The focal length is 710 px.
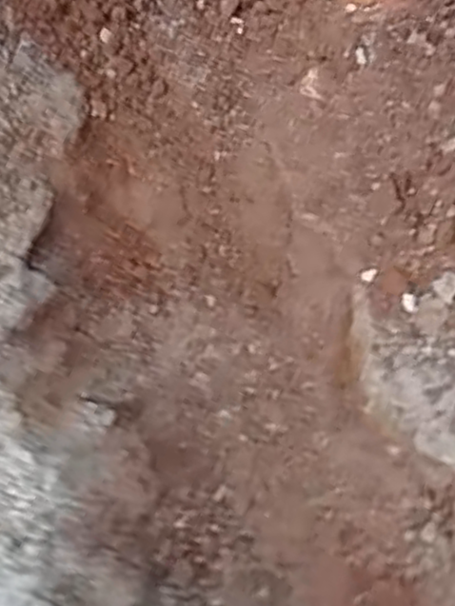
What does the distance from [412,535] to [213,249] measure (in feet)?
0.910

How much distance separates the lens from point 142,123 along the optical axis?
1.968 ft

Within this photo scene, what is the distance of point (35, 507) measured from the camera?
1.720ft

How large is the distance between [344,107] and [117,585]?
1.243ft

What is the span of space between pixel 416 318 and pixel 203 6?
0.306m

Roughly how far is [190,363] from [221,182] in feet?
0.543

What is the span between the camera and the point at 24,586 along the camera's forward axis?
1.664 ft

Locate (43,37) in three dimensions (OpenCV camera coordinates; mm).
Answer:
(-159, -228, 580)

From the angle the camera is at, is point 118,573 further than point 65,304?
No

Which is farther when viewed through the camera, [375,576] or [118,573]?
[375,576]

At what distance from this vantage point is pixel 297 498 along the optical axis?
655 millimetres

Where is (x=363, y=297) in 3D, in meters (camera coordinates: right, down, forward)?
(0.104, -0.008, 0.560)

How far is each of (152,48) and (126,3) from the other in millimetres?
45

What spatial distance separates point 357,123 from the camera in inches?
20.87

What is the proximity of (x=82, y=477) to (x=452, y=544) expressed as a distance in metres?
0.286

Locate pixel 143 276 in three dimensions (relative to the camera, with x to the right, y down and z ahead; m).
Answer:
(-0.076, -0.028, 0.649)

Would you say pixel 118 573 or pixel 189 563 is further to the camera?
pixel 189 563

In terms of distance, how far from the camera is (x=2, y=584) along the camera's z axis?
0.507 metres

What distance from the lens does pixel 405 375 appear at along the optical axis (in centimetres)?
53.8

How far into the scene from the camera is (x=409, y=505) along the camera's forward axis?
60.5cm

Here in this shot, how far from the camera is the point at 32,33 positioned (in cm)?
58.1
